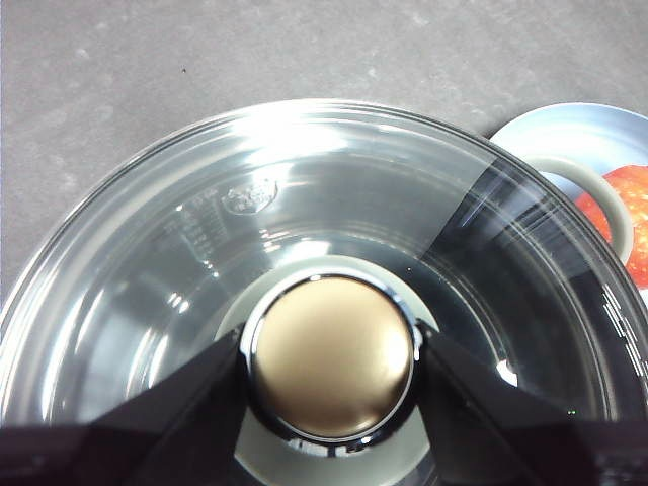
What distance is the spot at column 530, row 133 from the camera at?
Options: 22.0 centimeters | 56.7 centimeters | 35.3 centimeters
35.3 centimeters

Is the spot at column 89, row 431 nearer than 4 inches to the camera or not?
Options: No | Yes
Yes

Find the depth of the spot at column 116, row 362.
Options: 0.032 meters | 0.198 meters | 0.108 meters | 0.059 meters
0.198 meters

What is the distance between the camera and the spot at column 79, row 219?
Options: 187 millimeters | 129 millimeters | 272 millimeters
187 millimeters

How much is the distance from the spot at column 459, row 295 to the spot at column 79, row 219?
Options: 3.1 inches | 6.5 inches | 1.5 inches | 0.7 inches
6.5 inches

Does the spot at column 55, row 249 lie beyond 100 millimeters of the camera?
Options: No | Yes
Yes

